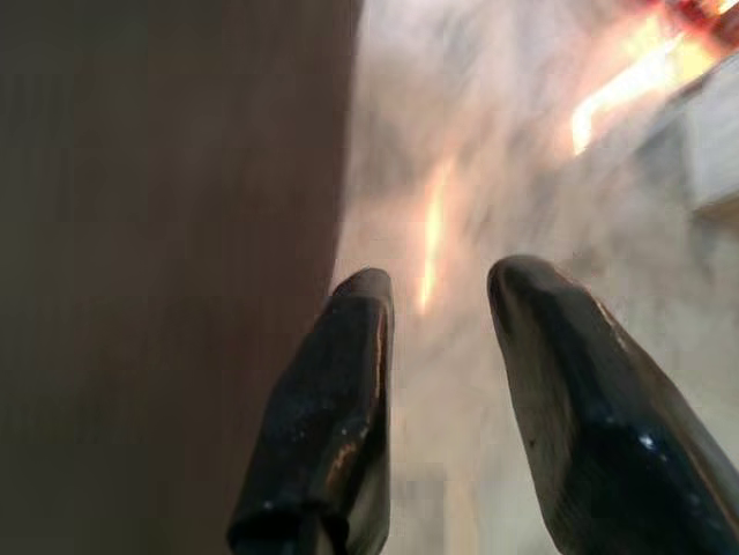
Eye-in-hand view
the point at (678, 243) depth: 1.014 meters
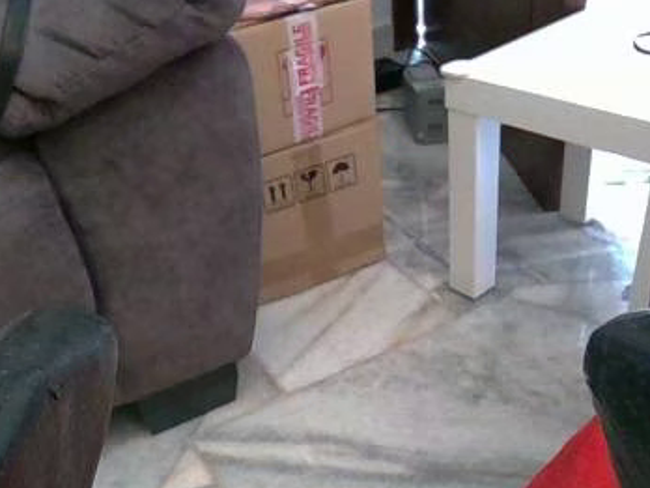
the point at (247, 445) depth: 0.859 meters
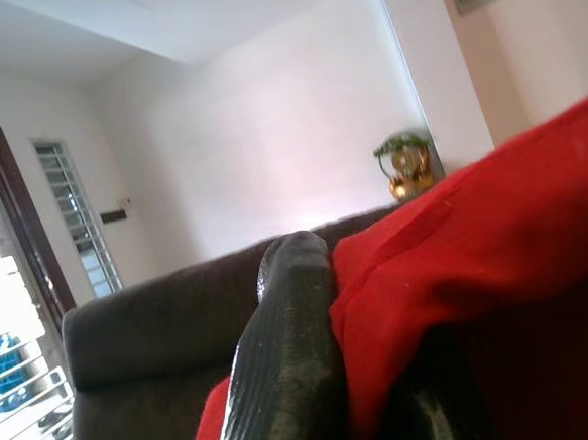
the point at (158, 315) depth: 0.845 meters
